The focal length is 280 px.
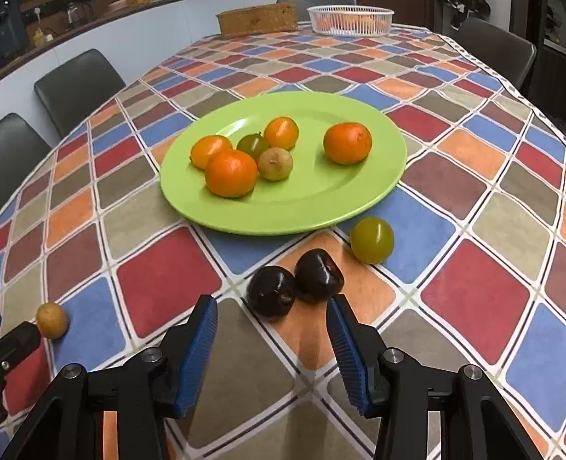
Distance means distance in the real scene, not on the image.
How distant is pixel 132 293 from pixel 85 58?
1.155 metres

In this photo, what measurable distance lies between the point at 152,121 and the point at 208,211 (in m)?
0.265

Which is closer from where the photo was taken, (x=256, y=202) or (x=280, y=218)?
(x=280, y=218)

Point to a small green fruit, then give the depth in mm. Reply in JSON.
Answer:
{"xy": [252, 145], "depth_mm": 229}

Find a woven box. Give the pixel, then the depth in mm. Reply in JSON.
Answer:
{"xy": [258, 20], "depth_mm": 717}

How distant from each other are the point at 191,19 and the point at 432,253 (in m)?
2.105

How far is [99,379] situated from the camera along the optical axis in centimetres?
6.0

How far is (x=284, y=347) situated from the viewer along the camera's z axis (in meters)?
0.143

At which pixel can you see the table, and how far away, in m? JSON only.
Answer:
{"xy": [498, 164], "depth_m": 0.224}

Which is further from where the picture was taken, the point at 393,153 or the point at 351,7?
the point at 351,7

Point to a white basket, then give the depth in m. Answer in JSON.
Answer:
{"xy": [350, 20], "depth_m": 0.606}

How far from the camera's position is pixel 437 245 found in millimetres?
174

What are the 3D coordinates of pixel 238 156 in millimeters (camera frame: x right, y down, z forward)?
(-32, -53, 199)

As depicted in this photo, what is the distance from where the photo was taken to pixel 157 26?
120.5 centimetres

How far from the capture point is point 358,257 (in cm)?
16.6

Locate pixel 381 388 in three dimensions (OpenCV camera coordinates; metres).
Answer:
(0.026, 0.042, 0.064)

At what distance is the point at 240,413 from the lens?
0.121 metres

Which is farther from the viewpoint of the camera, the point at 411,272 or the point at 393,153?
the point at 393,153

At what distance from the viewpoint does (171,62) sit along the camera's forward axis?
656 millimetres

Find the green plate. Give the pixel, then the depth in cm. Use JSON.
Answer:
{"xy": [360, 110], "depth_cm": 26.9}

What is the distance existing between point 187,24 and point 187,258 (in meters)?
2.003

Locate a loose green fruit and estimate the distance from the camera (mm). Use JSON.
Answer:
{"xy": [371, 240], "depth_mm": 160}

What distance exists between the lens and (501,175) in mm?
214
